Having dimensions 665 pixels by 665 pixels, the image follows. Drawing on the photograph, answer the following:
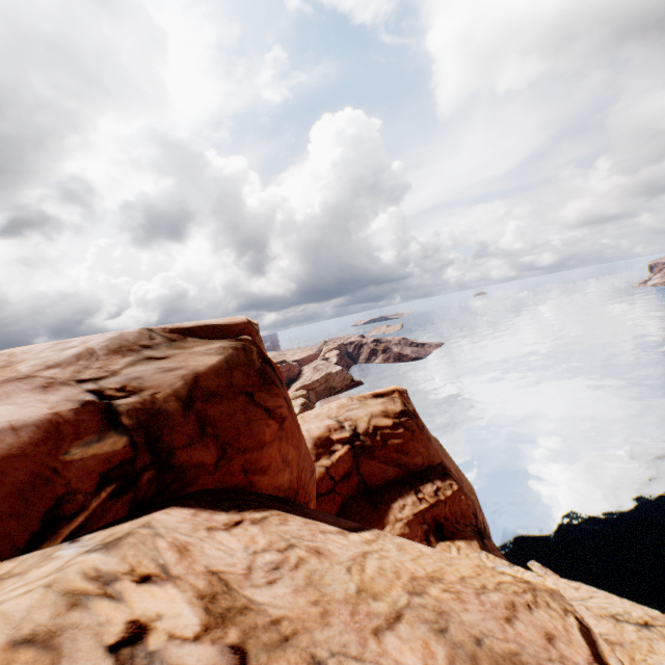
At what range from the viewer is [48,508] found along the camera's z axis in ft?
15.6

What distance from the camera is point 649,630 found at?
1076 cm

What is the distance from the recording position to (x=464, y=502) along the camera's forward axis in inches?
814

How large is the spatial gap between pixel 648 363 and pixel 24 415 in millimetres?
99342

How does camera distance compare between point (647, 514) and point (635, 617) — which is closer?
point (635, 617)

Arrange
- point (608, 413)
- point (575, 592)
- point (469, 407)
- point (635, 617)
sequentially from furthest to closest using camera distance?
point (469, 407)
point (608, 413)
point (575, 592)
point (635, 617)

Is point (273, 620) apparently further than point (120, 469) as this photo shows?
No

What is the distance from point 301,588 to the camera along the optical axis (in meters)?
4.69

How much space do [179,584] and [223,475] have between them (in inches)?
125

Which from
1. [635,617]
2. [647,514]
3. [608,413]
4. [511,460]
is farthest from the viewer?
[608,413]

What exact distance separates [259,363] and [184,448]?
3.83m

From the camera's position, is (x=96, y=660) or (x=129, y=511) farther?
(x=129, y=511)

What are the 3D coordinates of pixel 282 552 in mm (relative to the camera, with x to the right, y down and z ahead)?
(-821, 3578, 5414)

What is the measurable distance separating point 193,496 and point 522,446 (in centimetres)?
5688

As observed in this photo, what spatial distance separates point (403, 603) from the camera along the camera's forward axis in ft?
16.2

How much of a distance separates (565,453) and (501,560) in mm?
39567

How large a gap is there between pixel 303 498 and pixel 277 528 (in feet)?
13.6

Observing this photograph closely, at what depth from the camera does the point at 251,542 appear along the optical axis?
5.45 metres

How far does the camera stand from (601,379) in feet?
226

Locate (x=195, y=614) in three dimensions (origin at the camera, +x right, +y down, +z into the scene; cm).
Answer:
(-152, 314, 371)

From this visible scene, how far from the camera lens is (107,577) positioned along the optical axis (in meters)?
3.78

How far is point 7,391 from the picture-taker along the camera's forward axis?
21.0 feet

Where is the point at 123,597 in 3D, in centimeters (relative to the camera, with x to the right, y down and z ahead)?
(-225, 286, 358)
